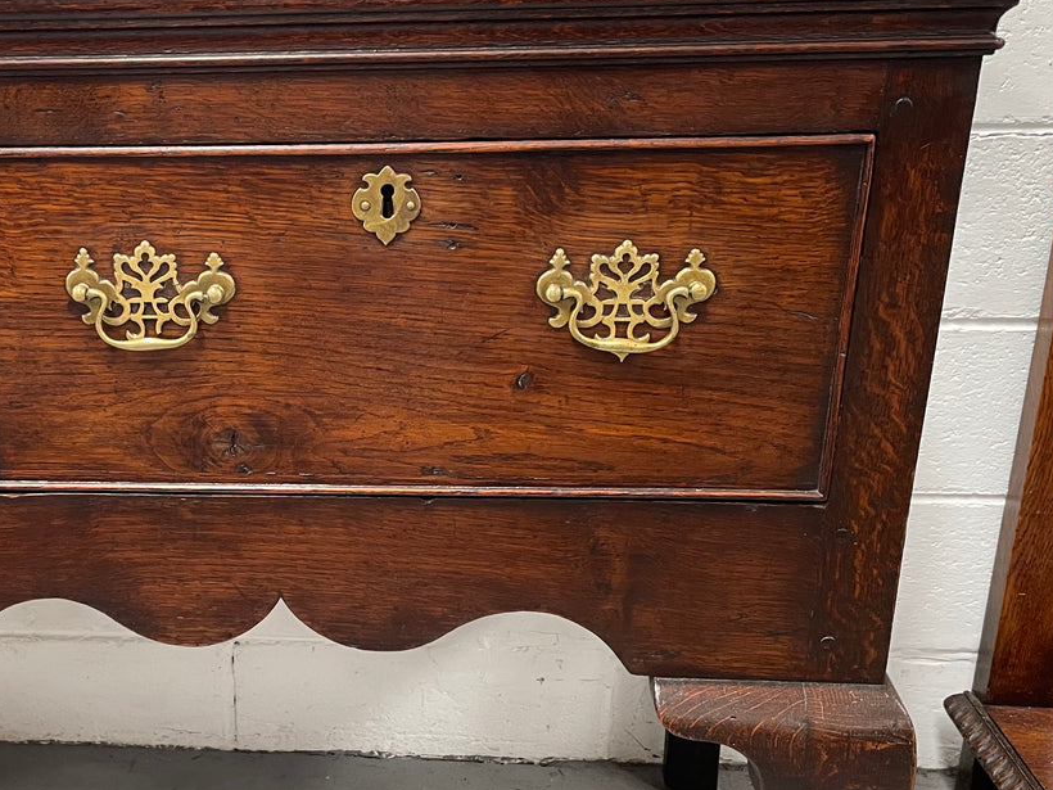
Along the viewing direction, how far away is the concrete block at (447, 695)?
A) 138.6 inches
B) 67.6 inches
B) 67.6 inches

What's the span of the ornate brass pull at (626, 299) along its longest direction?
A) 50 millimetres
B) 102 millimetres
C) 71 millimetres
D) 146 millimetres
B) 102 millimetres

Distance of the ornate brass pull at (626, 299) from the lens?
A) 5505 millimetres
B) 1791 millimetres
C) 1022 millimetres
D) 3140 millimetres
C) 1022 millimetres

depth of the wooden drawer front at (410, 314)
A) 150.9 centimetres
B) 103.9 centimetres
B) 103.9 centimetres

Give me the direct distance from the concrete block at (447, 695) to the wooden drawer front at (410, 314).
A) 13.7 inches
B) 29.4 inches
B) 29.4 inches

